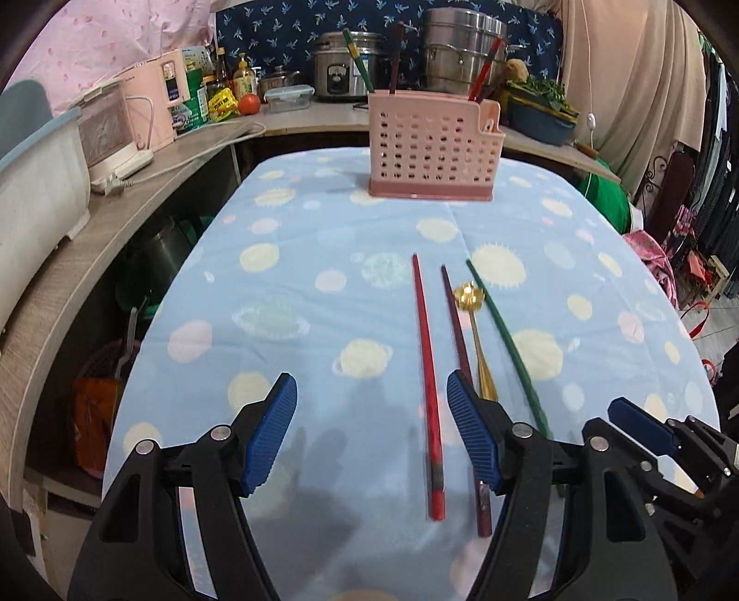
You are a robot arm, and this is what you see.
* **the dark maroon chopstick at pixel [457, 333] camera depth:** 22.4cm.
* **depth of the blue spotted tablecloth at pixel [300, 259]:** 28.7cm.
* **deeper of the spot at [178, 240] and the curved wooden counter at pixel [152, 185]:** The spot at [178, 240].
